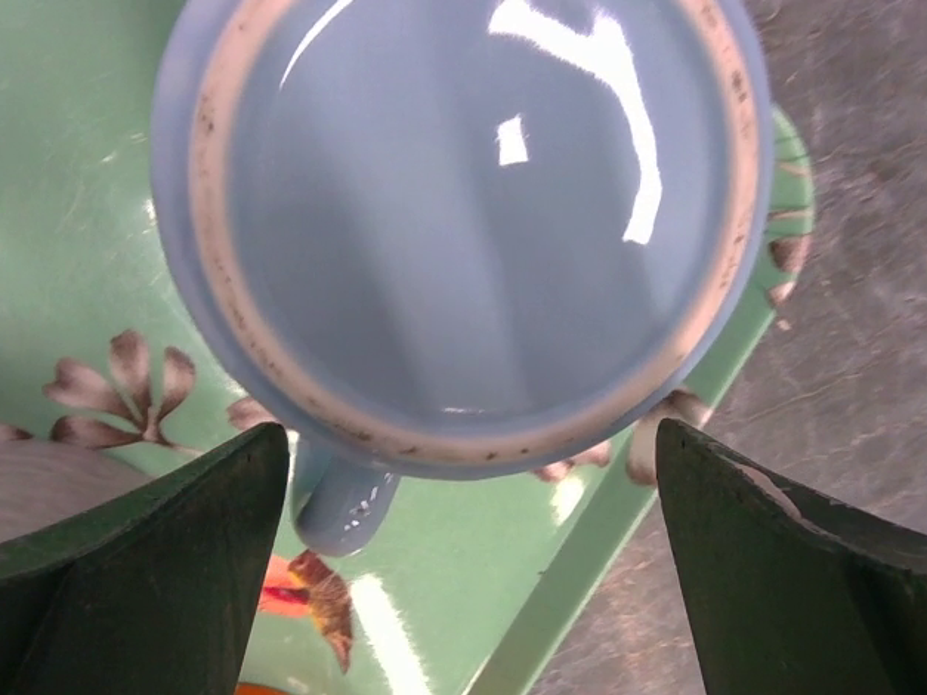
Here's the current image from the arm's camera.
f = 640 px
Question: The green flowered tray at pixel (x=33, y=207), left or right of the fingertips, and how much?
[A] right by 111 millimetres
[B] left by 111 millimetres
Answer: B

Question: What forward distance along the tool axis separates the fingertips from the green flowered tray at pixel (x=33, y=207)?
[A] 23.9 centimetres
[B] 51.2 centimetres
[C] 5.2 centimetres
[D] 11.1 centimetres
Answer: C

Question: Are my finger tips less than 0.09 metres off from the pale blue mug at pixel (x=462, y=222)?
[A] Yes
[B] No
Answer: A

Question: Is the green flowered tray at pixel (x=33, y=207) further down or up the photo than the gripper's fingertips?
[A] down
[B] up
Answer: B

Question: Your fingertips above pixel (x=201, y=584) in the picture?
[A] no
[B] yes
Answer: B

